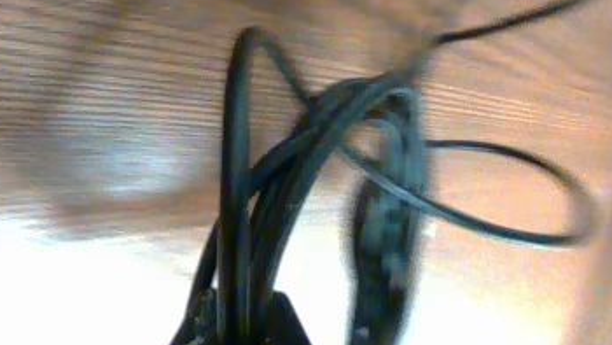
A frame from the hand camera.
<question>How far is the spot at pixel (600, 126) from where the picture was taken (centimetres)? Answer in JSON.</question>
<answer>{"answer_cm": 48.9}</answer>
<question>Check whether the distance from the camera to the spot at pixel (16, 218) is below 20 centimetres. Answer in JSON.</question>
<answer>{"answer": true}</answer>
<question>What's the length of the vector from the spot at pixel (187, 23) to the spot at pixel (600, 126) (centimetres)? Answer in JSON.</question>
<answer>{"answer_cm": 44.8}</answer>
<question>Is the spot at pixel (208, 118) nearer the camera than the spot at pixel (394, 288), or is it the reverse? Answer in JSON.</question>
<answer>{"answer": "spot at pixel (208, 118)"}</answer>
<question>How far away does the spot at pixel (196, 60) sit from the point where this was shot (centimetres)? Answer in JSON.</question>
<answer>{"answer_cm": 13.8}</answer>
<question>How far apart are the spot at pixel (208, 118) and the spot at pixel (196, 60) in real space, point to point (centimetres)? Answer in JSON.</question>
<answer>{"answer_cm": 1.7}</answer>
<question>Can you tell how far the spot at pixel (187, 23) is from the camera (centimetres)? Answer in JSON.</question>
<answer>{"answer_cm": 13.1}</answer>
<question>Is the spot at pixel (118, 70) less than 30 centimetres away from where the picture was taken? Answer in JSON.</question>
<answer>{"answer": true}</answer>
